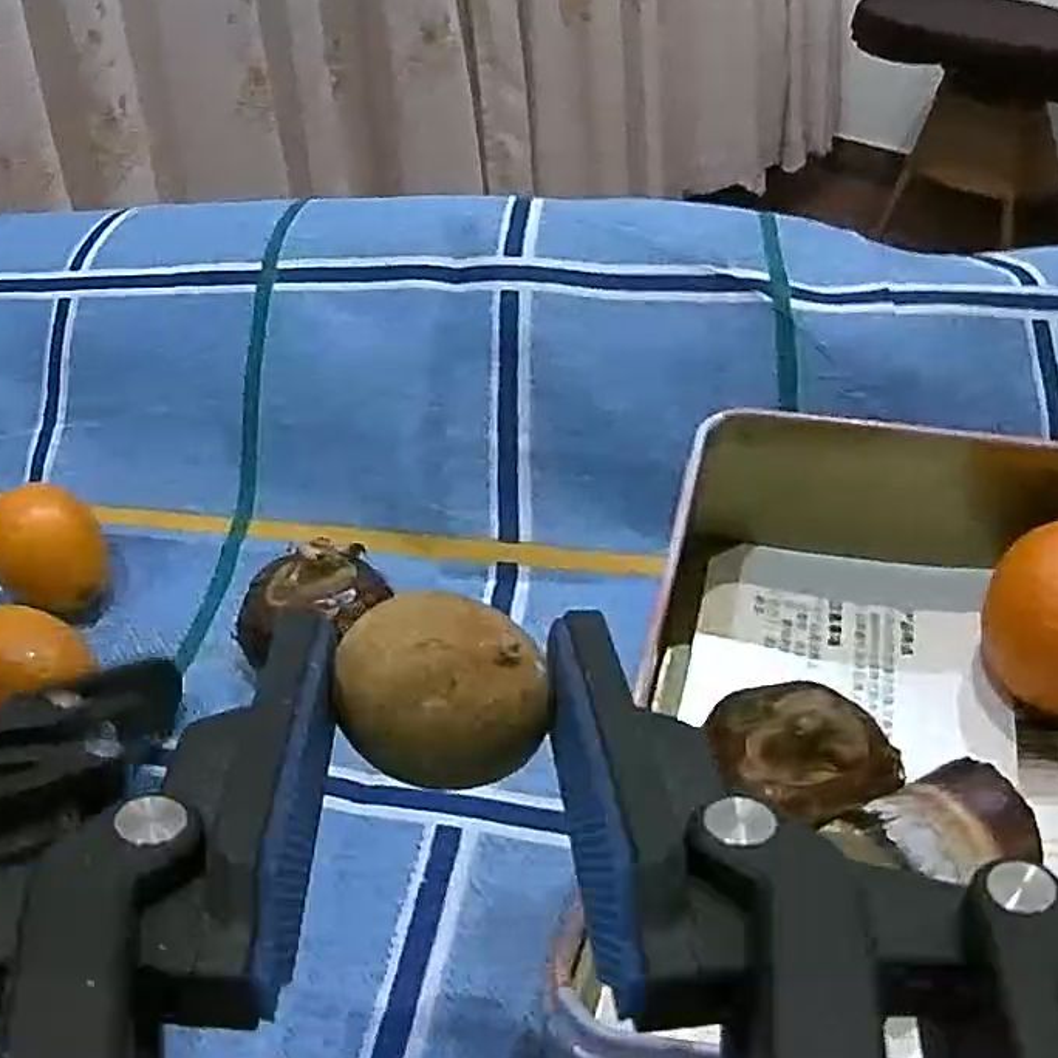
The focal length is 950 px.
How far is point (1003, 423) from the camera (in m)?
0.217
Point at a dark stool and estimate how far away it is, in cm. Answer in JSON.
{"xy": [1010, 58], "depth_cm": 143.3}
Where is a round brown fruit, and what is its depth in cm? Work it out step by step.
Location: (443, 693)
Edges: (442, 591), (442, 788)
Size in the image = 788 - 591 = 197 px
Physical size ≈ 2.4 cm
Distance from the camera = focal length * physical size / size in the image = 950 * 2.4 / 197 = 11.6 cm
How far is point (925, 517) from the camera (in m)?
0.212
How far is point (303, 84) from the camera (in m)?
1.212
